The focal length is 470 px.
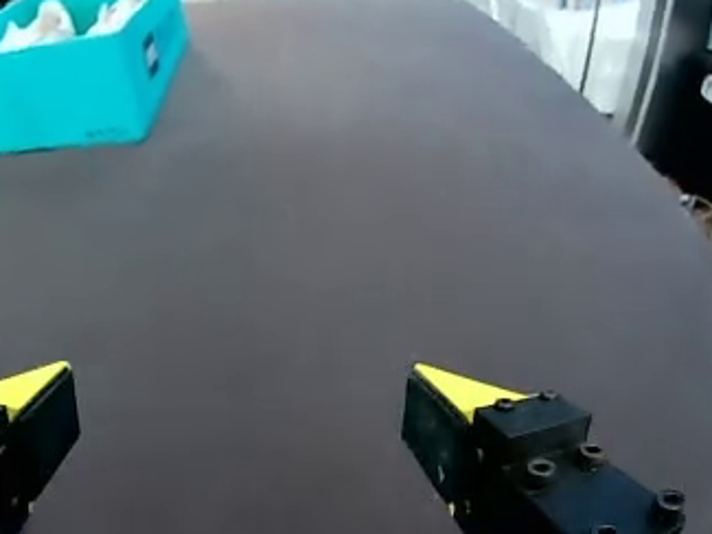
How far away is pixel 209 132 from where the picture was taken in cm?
49.9

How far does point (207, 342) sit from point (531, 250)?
11.26 inches

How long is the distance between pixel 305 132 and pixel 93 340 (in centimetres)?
32.8

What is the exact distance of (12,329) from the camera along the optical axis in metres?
0.288

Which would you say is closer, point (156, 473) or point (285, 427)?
point (156, 473)

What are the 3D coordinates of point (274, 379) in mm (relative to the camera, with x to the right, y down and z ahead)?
(-51, 76, 300)

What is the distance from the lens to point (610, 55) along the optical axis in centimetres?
168.3

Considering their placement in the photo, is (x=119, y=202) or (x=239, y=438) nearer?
(x=239, y=438)

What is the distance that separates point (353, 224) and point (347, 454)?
20.7 centimetres

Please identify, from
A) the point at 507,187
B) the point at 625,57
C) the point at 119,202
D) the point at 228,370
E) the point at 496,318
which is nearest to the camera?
the point at 228,370

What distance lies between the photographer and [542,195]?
46.1cm

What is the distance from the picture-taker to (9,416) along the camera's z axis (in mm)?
70

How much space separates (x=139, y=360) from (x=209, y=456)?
89 millimetres

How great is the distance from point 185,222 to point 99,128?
187mm

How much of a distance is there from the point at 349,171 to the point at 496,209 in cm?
15.3

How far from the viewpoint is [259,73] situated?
61.6cm

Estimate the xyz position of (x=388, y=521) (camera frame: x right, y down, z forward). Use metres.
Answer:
(0.027, 0.149, 0.243)

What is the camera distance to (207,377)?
29.3 cm

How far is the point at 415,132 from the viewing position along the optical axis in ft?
1.730

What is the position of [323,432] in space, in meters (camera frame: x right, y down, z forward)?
(-0.016, 0.104, 0.279)

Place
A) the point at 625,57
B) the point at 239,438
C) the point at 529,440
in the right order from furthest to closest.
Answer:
1. the point at 625,57
2. the point at 239,438
3. the point at 529,440

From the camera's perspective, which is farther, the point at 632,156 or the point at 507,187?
the point at 632,156

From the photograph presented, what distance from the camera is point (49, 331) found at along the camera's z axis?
0.966ft
